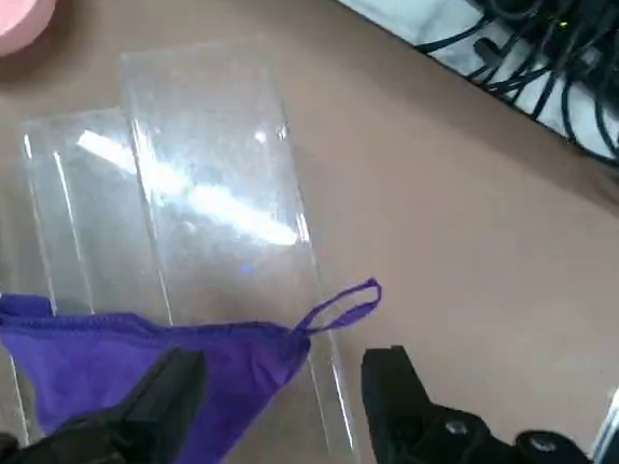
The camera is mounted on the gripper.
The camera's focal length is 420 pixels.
In this image, the depth of the spot at pixel (342,242) is roughly 35.9 cm.
The direct distance between the spot at pixel (190,241) and the spot at pixel (563,112) works out to 35.9 cm.
The spot at pixel (475,399) and the spot at pixel (318,37) are 34.9 cm apart.
In this image, the depth of the spot at pixel (190,241) is roughly 20.5 cm.
The camera sees the spot at pixel (459,277) at a depth of 36.7 cm.
The spot at pixel (100,172) and the spot at pixel (342,242) are 21.0 cm apart.
The depth of the spot at pixel (318,37) is 36.9 cm.
